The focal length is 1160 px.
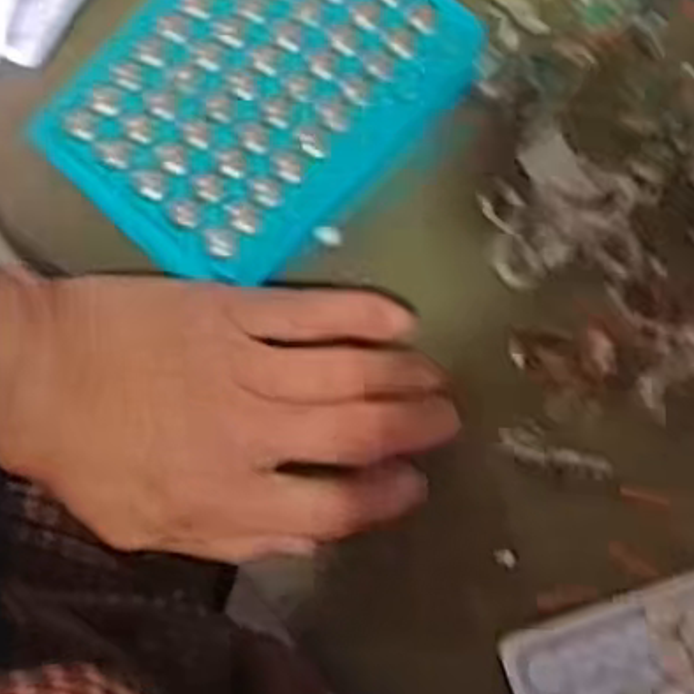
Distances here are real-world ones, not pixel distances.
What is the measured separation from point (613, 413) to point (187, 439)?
146 millimetres

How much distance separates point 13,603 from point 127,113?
21.1cm

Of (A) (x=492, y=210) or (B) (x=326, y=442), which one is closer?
(B) (x=326, y=442)

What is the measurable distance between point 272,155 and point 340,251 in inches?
1.91

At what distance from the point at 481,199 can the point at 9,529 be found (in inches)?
9.61

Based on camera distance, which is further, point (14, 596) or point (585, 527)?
point (14, 596)

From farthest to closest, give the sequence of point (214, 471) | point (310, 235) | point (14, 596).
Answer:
point (14, 596) > point (310, 235) > point (214, 471)

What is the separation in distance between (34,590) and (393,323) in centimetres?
21.2

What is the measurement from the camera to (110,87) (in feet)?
1.315

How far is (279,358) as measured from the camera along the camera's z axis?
0.371 meters

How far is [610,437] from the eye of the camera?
401 millimetres

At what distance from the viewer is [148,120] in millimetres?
399

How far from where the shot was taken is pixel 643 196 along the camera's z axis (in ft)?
1.324

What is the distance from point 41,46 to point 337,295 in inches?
5.88

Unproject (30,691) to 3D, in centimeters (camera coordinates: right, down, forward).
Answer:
(-8.6, 9.4, 32.4)

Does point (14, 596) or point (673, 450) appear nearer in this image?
point (673, 450)

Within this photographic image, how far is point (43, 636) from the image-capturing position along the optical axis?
480mm

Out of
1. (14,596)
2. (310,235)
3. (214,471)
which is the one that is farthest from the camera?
(14,596)

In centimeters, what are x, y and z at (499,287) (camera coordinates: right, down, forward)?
(5.4, -2.1, 41.1)

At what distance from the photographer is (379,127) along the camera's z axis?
0.399 m

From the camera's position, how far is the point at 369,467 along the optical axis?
0.377 meters

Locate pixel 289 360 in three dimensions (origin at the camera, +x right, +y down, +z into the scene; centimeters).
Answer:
(-1.8, 0.4, 37.0)

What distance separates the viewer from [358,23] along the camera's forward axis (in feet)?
1.321
